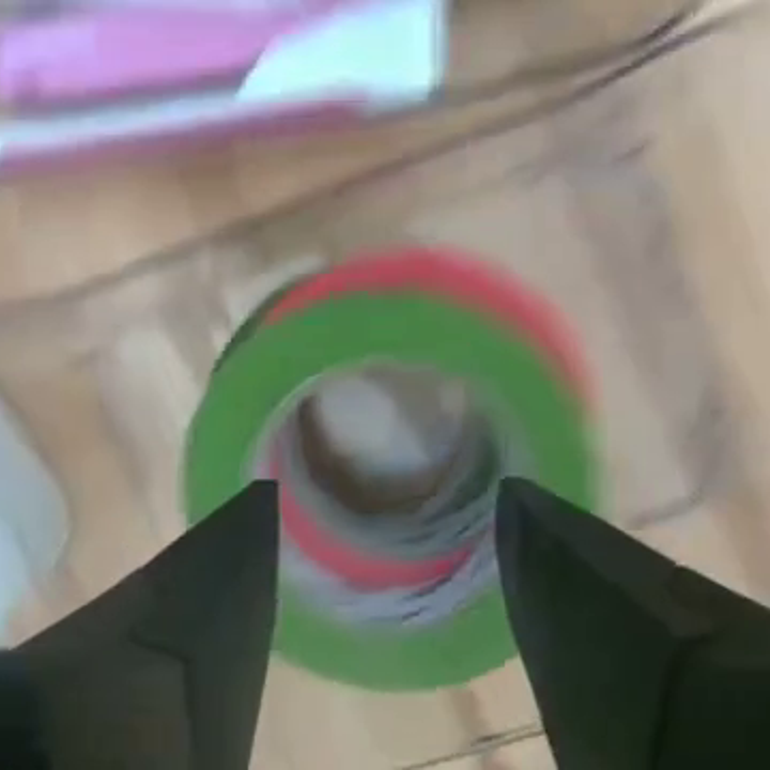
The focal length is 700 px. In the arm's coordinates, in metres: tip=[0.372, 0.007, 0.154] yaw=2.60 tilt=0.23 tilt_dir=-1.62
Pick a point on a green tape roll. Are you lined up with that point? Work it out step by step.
Green tape roll: at (360, 330)
Going straight down, the gripper lands at: (402, 373)
Error right in the picture ≈ -0.011 m
Error up in the picture ≈ 0.022 m
Picture right, in the arm's axes = (cos(yaw), sin(yaw)) = (cos(2.60), sin(2.60)) = (-0.857, 0.516)
Picture up, in the arm's axes = (-sin(yaw), cos(yaw)) = (-0.516, -0.857)
Move = error right · picture right + error up · picture up = -0.011 · (-0.857, 0.516) + 0.022 · (-0.516, -0.857) = (-0.002, -0.025) m
New position = tip + move = (0.372, 0.007) + (-0.002, -0.025) = (0.370, -0.018) m
Distance to move = √((-0.002)² + (-0.025)²) = 0.025 m
Lined up (within 0.02 m)? 0.025 ≥ 0.02, so no
